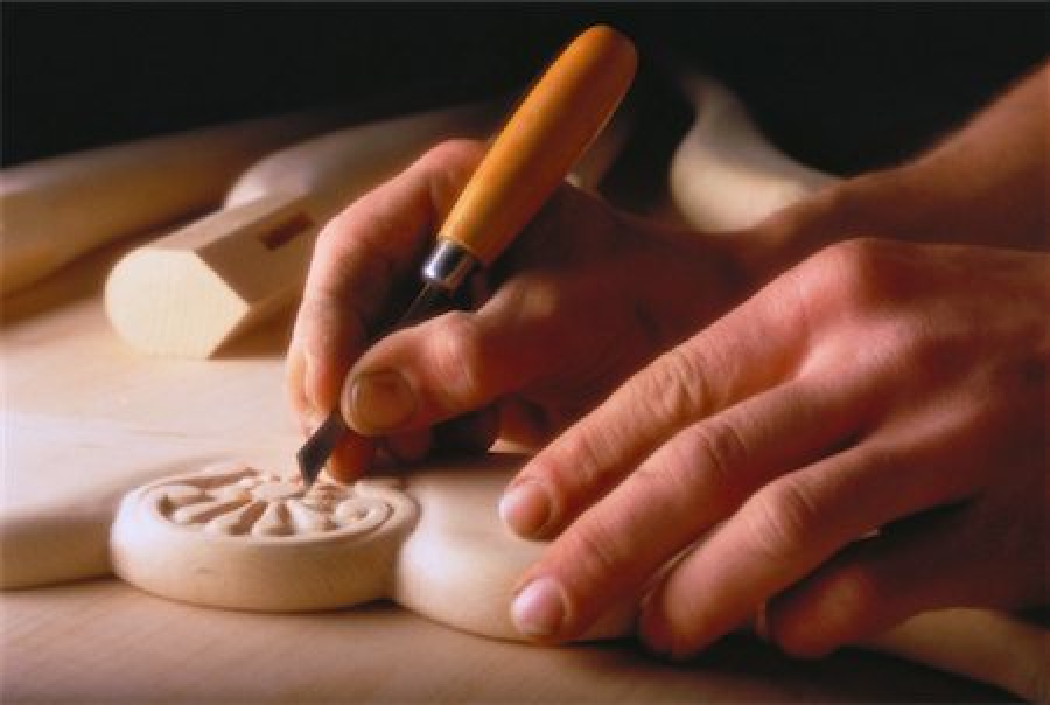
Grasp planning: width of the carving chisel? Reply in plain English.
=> It's about 24 mm across.
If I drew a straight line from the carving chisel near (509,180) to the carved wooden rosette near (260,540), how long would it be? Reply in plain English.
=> Close to 145 mm.
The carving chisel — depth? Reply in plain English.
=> Its depth is about 760 mm.
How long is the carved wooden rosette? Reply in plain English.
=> My estimate is 89 mm.
